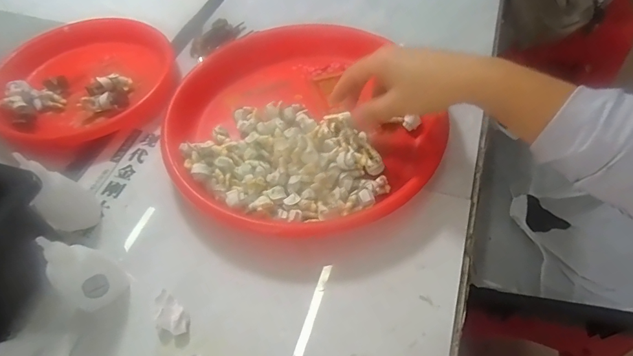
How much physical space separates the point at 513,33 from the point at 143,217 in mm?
887

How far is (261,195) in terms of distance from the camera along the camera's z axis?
1.259 feet

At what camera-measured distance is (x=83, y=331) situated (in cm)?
33.1

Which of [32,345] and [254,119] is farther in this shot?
[254,119]

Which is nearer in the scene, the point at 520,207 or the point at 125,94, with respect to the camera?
the point at 125,94

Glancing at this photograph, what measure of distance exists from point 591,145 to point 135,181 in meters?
0.415

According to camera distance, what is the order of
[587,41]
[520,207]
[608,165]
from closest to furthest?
[608,165] → [520,207] → [587,41]

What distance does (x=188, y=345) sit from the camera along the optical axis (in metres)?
0.323

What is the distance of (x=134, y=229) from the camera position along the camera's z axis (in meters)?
0.387

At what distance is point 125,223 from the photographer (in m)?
0.391

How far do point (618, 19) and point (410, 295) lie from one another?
1002 mm

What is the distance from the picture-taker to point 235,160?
0.407m

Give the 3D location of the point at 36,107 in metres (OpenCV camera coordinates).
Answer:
(-0.337, -0.085, 0.477)

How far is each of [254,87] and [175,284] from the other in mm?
252

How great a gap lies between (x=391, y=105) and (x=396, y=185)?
84 mm

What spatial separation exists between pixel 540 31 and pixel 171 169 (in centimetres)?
89.5

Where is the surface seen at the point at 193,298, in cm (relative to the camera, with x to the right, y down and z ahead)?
(-10.4, 10.2, 33.6)

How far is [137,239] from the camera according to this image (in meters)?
0.380

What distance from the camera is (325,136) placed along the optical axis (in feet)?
1.339

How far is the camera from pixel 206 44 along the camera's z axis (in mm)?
531

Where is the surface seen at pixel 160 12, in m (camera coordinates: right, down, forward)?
(-0.243, -0.258, 0.618)

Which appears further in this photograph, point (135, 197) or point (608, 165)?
point (135, 197)

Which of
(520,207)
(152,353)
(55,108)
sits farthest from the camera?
(520,207)
